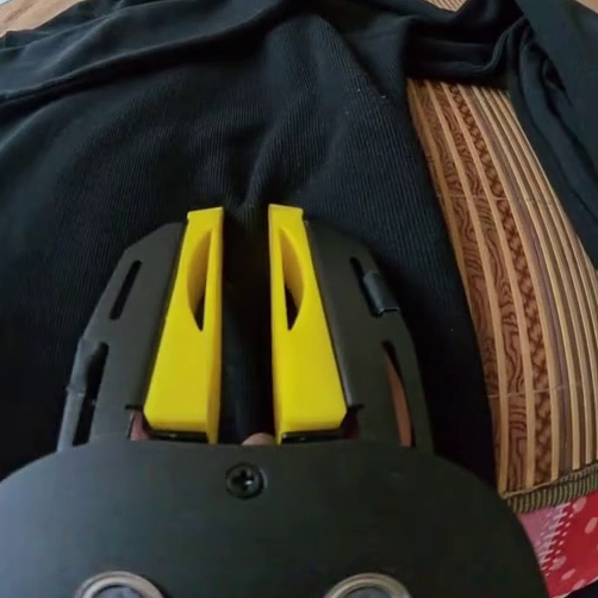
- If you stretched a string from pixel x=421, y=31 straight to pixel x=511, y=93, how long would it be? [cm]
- Approximately 8.5 cm.
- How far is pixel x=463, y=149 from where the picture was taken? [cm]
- Approximately 17.9 cm.
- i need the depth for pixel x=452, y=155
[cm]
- Its depth is about 17.8 cm.
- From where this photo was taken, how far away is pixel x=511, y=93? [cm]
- About 18.5 cm from the camera.
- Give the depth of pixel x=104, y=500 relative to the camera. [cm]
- Its depth is about 4.4 cm.
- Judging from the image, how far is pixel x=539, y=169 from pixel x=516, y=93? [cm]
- About 6.2 cm apart.
